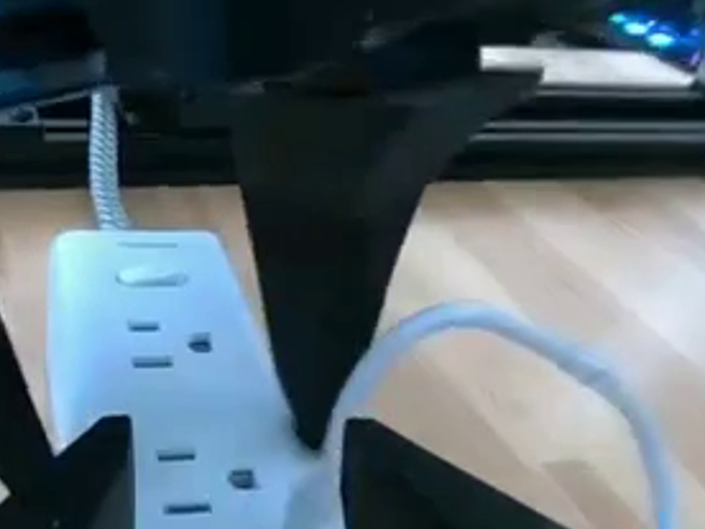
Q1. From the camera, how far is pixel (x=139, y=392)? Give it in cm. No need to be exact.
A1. It's 16 centimeters away.

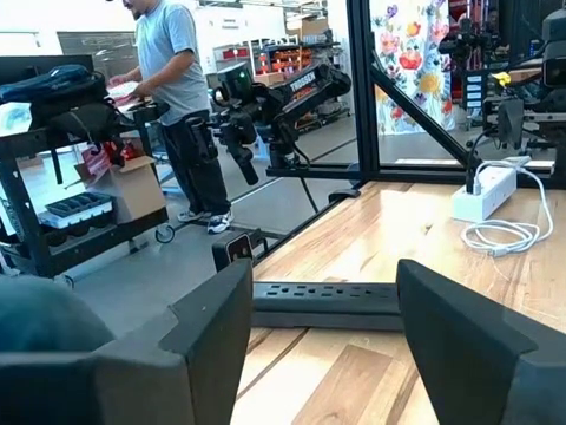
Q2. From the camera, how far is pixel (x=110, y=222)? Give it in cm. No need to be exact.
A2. It's 224 centimeters away.

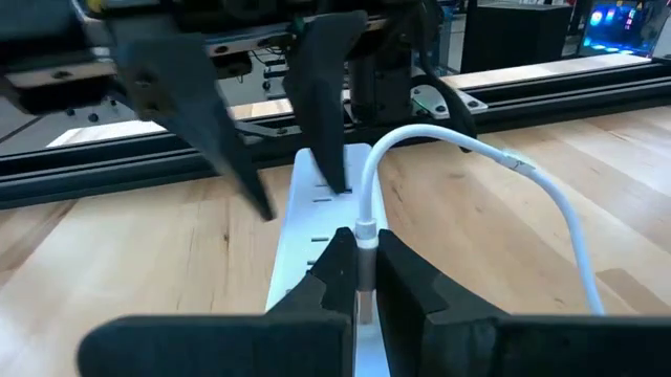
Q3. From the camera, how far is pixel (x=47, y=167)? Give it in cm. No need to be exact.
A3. It's 30 centimeters away.

